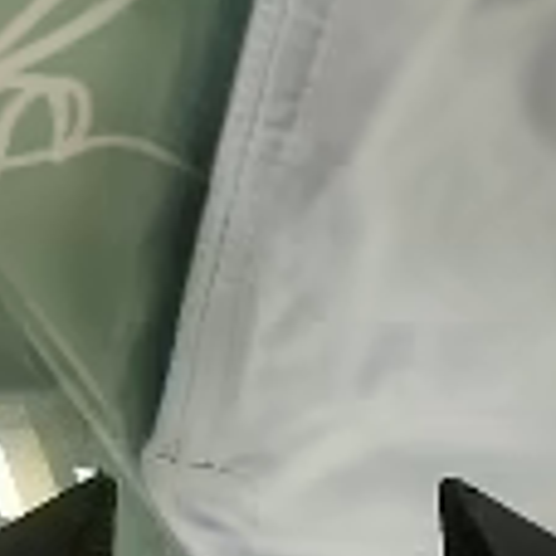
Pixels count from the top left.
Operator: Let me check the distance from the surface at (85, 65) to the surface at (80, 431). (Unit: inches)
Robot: That's roughly 2.5 inches.
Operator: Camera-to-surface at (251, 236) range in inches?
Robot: It's about 7.2 inches away.
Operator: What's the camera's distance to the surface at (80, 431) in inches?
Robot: I'd estimate 7.3 inches.
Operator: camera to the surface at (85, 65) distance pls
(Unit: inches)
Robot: That's 5.9 inches.
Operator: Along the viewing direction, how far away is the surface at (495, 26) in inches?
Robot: About 7.4 inches from the camera.
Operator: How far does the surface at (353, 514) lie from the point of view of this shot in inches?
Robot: Its depth is about 9.8 inches.
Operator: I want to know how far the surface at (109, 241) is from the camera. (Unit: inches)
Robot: 6.6 inches.
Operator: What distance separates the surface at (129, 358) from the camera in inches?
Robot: About 7.3 inches from the camera.
